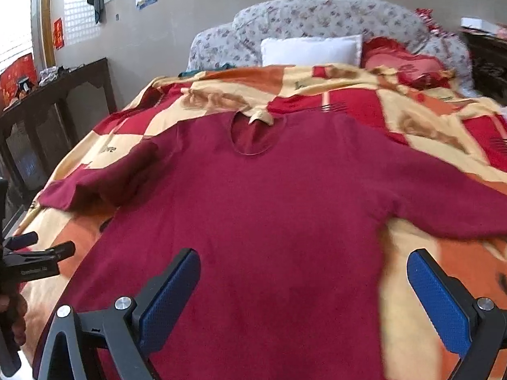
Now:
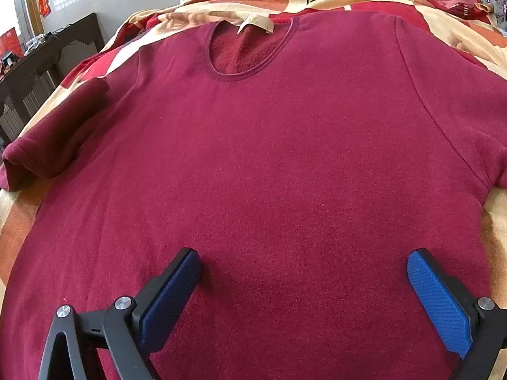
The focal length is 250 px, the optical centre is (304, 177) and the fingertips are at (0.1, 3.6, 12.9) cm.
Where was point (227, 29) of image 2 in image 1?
[241, 118]
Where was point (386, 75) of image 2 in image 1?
[338, 157]
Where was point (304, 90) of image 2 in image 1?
[291, 166]
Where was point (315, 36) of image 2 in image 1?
[300, 130]
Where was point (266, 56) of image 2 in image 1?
[269, 144]
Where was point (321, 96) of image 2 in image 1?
[301, 171]
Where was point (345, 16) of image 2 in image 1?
[319, 116]
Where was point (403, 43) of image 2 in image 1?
[349, 137]
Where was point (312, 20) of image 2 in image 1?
[298, 118]
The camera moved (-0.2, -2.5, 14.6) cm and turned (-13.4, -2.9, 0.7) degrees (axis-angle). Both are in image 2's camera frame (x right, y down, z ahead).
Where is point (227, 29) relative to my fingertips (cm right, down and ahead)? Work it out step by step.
Same point in image 1: (241, 118)
Lens distortion: too large to triangulate
Estimated depth ≈ 24.6 cm
Right of the camera ≈ -9.0 cm
Down from the camera ≈ -17.4 cm
Offset = (right, down, depth) - fingertips = (-9.0, -17.4, 24.6) - (0.1, 3.6, 12.9) = (-9.1, -21.0, 11.7) cm
Between the fingers? no
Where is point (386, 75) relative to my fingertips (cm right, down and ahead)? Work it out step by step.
Same point in image 1: (338, 157)
Lens distortion: too large to triangulate
Estimated depth ≈ 16.8 cm
Right of the camera ≈ 6.1 cm
Down from the camera ≈ -7.6 cm
Offset = (right, down, depth) - fingertips = (6.1, -7.6, 16.8) - (0.1, 3.6, 12.9) = (6.0, -11.2, 3.9) cm
Between the fingers? no
